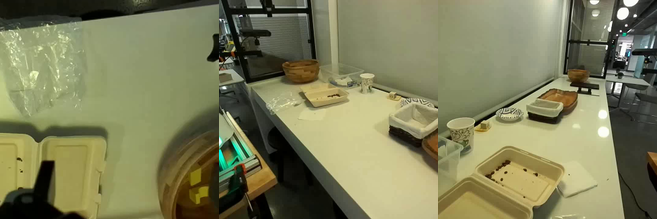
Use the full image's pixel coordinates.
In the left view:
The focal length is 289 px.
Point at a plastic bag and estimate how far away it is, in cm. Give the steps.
Position in the image: (47, 66)
Edge pixels: (38, 17), (47, 108)
Size in pixels = √((47 − 38)² + (108 − 17)²) = 91 px
True size ≈ 17.2 cm
Distance from the camera = focal length × true size ÷ size in pixels = 289 × 17.2 ÷ 91 = 54.6 cm
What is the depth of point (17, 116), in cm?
59.1
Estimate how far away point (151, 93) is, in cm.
63.4
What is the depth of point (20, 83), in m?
0.566
